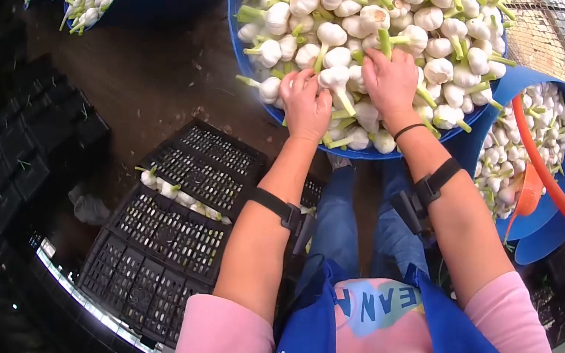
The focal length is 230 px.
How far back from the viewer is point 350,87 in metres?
0.375

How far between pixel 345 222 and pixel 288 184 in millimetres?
400

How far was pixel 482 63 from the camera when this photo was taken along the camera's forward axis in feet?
0.831

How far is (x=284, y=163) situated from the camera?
0.344 meters

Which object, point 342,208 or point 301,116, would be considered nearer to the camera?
point 301,116

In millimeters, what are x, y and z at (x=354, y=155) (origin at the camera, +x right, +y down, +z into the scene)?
(153, -46, 479)

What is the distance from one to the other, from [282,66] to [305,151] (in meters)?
0.195

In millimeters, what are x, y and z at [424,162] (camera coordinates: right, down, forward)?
(187, -18, 265)

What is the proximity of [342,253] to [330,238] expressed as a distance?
5.8 cm

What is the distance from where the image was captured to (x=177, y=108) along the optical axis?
3.690 feet

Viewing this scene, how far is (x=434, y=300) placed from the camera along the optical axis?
17.9 centimetres

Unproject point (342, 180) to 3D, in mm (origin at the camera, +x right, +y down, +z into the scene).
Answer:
(226, 17, 859)

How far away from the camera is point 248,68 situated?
1.470 feet

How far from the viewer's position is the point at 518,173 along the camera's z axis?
44.0 cm

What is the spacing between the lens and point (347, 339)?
0.613 feet

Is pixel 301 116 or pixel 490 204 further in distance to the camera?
pixel 490 204

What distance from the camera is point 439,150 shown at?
10.18 inches

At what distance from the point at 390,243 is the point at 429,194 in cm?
38.9

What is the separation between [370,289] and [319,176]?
3.044 ft

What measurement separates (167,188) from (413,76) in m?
0.788
